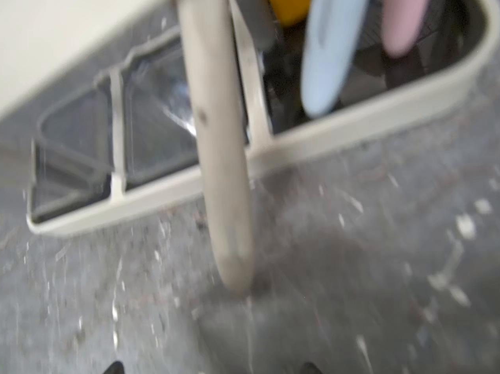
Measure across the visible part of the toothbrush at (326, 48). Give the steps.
True size ≈ 1.5 cm
Opposite edges: (304, 43), (353, 55)
Apparent size = √((353 - 304)² + (55 - 43)²) = 50 px
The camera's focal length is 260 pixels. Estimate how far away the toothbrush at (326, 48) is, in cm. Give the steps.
Distance = focal length · true size / apparent size = 260 · 1.5 / 50 = 7.8 cm
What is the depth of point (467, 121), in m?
0.088
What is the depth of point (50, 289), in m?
0.174
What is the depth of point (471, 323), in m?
0.080
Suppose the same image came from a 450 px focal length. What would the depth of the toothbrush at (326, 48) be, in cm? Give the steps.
Distance = focal length · true size / apparent size = 450 · 1.5 / 50 = 13.5 cm
